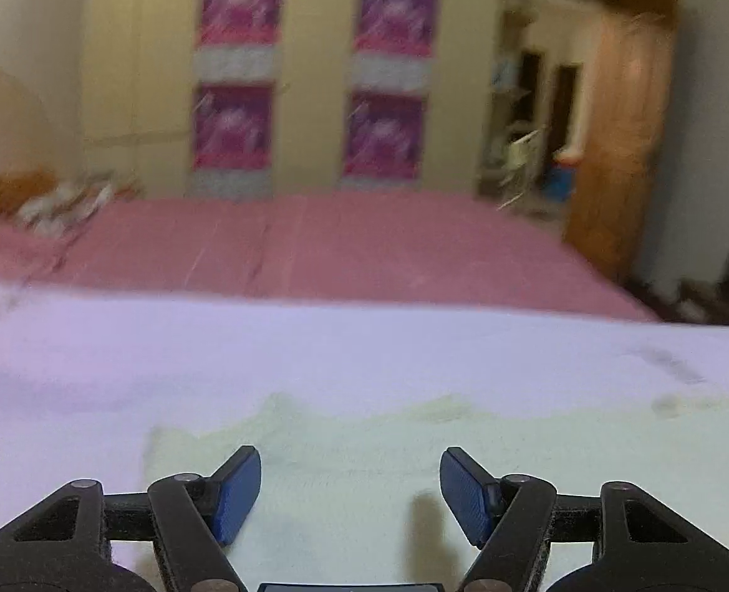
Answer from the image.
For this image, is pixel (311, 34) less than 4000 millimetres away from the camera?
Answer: Yes
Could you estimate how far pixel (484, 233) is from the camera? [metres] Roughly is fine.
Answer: Depth: 1.52 metres.
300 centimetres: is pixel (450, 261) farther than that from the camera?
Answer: No
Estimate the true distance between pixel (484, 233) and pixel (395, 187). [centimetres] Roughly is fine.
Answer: My estimate is 106 centimetres.
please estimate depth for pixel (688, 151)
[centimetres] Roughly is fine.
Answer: 239 centimetres.
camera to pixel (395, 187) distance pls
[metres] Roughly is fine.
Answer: Looks like 2.48 metres.
